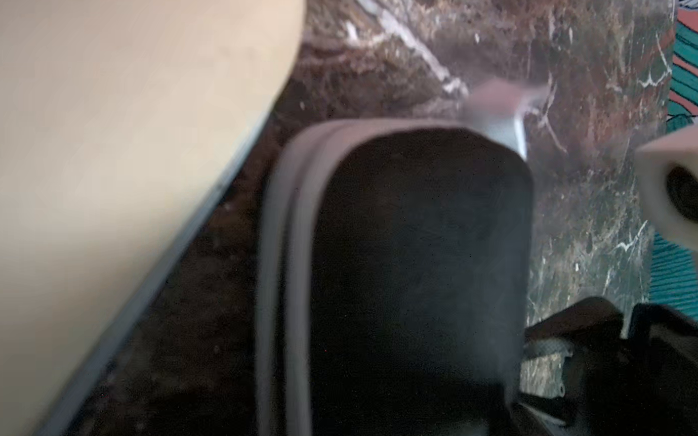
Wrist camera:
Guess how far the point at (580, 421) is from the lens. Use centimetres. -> Around 14.4 centimetres.
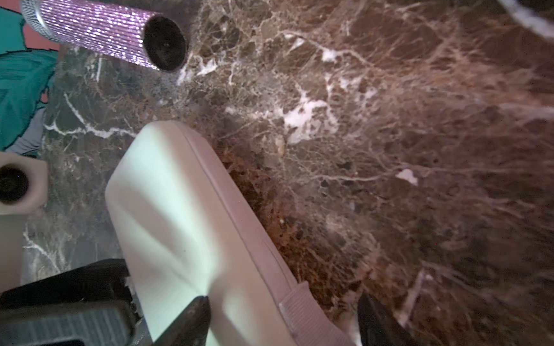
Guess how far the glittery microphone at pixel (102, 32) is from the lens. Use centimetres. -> Around 18.5 centimetres.
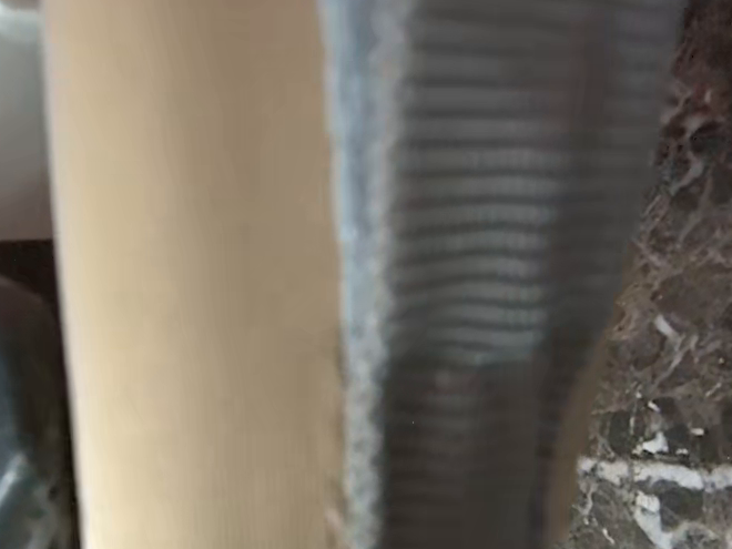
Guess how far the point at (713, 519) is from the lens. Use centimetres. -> Around 21.4 centimetres.
